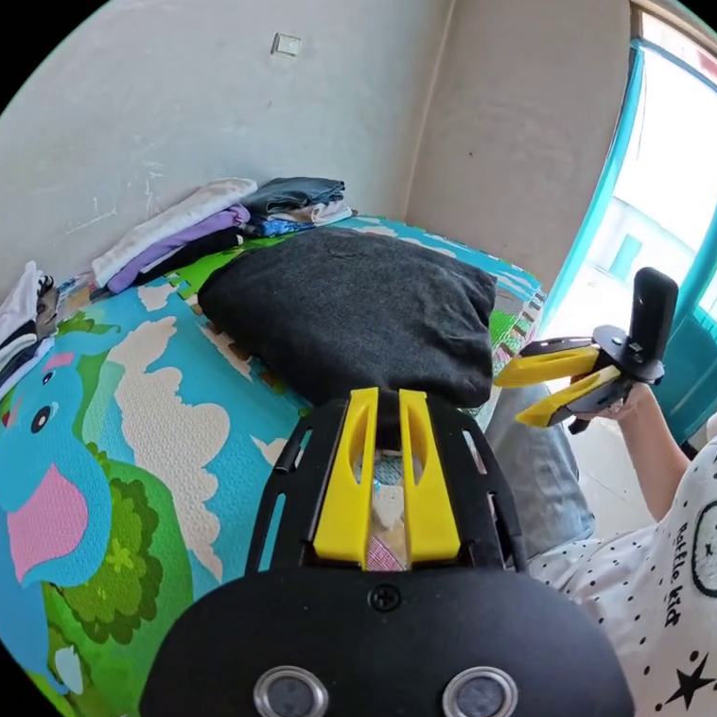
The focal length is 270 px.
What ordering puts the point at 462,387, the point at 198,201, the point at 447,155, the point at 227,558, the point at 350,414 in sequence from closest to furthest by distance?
the point at 350,414 → the point at 227,558 → the point at 462,387 → the point at 198,201 → the point at 447,155

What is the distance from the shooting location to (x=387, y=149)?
1290 millimetres

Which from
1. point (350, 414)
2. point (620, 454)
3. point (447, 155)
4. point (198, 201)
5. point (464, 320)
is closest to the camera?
point (350, 414)

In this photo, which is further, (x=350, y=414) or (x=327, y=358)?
(x=327, y=358)

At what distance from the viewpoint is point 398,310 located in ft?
1.041

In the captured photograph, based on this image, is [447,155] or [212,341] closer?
[212,341]

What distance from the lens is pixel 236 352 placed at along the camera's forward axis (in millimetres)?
336

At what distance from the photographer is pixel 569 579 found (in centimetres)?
19.7

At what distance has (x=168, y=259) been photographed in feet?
1.740

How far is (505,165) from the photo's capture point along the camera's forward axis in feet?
3.833

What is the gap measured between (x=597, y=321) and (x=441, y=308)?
192.2 centimetres

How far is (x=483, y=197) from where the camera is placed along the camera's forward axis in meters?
1.359

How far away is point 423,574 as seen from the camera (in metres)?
0.044

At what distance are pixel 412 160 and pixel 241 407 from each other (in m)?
1.883

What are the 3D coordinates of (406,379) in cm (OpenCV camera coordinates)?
(4.4, 1.9, 24.3)

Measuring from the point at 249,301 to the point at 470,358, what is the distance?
10.64 inches

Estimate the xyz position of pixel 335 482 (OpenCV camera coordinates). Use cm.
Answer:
(-0.8, 3.7, 7.6)

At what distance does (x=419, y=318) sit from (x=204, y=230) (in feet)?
1.933

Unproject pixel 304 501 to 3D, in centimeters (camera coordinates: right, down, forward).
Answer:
(-1.7, 4.1, 7.0)

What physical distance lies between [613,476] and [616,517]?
25.3 cm

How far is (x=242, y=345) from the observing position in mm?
327

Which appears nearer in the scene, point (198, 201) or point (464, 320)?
point (464, 320)

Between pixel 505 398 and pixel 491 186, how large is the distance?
149.2 centimetres
